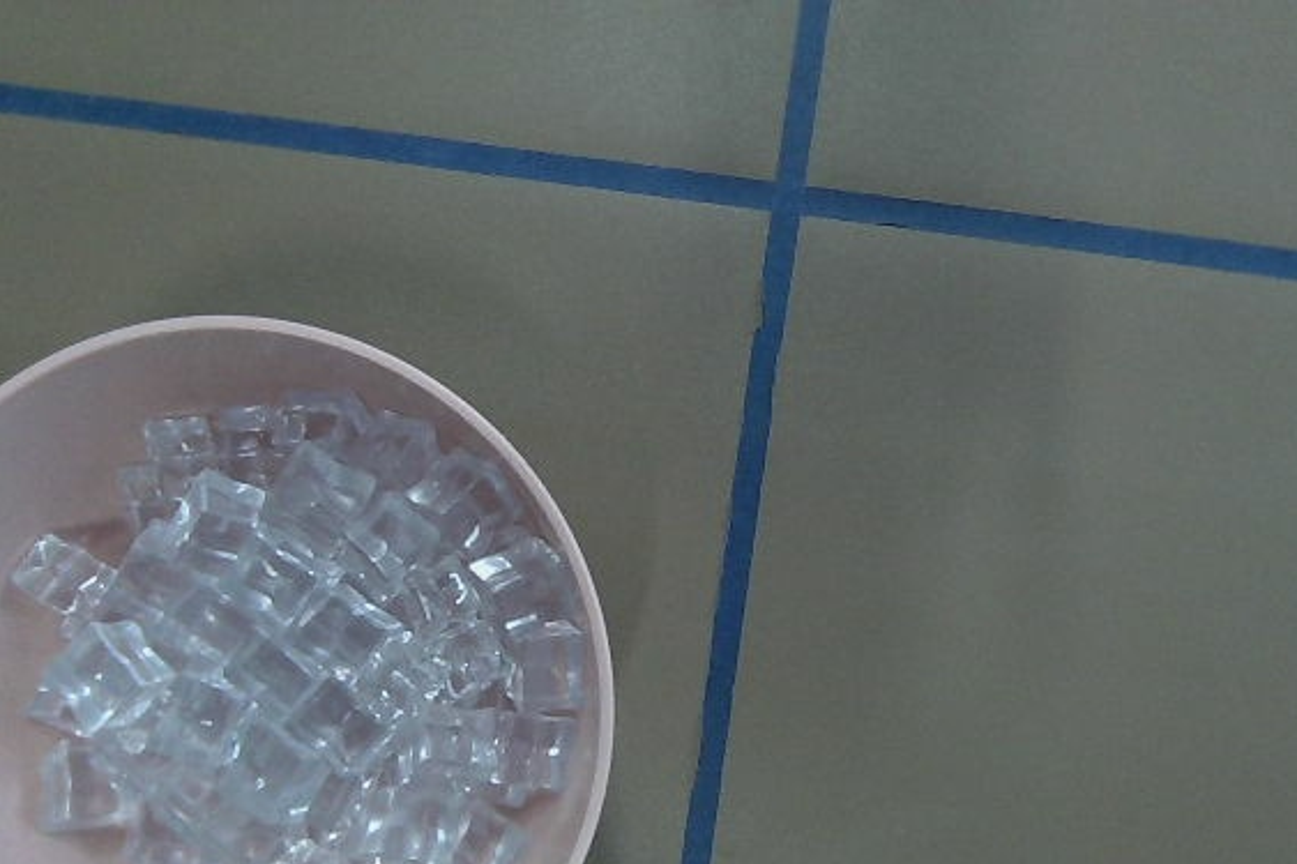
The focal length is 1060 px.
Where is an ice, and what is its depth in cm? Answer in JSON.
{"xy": [86, 796], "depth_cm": 32.4}
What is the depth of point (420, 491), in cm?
31.4
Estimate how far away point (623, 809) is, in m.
0.37
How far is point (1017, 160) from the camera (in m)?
0.36
